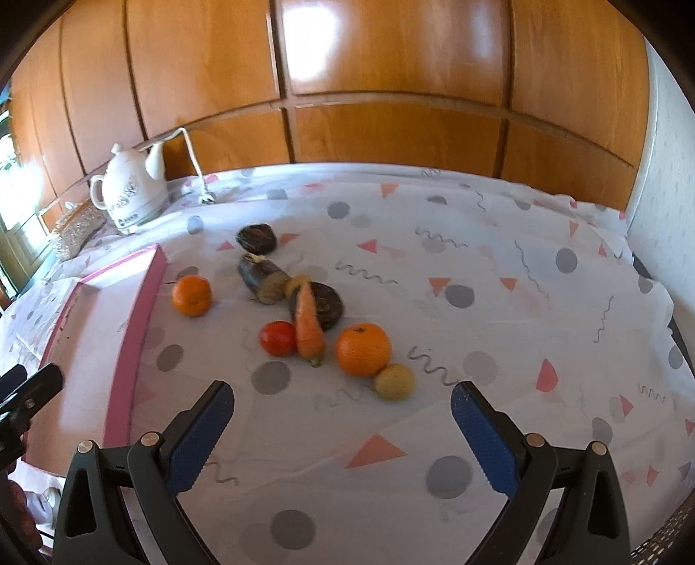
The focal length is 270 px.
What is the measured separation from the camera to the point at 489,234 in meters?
0.28

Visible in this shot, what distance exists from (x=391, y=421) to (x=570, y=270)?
0.27m

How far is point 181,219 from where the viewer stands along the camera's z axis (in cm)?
34.3

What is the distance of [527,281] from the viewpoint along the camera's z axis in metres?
0.24

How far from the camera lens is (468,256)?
279 millimetres

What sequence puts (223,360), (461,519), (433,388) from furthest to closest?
(223,360)
(433,388)
(461,519)

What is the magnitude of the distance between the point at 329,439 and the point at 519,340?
0.18m

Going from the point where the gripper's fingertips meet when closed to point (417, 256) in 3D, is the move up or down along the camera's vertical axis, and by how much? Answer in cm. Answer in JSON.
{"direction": "up", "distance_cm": 8.8}

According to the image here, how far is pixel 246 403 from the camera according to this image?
0.568 ft

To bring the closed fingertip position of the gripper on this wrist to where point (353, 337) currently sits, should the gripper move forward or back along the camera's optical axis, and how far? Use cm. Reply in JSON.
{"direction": "forward", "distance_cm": 4.6}

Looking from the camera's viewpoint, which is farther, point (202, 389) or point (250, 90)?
point (250, 90)

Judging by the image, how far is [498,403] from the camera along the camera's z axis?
160 mm

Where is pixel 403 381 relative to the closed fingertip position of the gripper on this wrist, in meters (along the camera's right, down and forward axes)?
(0.039, 0.014, 0.034)

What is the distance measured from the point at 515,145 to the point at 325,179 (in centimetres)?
34.5

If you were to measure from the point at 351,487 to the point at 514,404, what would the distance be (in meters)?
0.13

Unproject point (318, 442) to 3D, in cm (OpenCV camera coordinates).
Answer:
(-1.5, 8.8, 15.3)

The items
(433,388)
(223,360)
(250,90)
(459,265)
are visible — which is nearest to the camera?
(433,388)

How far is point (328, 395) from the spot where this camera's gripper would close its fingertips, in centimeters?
5.7

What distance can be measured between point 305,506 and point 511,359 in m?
0.19

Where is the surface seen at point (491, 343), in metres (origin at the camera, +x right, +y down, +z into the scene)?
(0.125, 0.034, 0.197)

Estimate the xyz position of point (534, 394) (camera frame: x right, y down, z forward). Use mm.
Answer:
(150, 71, 159)

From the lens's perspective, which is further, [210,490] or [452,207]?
[452,207]

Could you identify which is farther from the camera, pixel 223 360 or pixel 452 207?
pixel 452 207

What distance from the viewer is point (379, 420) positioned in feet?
0.53

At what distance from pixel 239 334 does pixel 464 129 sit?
450 mm

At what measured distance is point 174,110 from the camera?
365 mm

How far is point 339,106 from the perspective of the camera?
0.36 metres
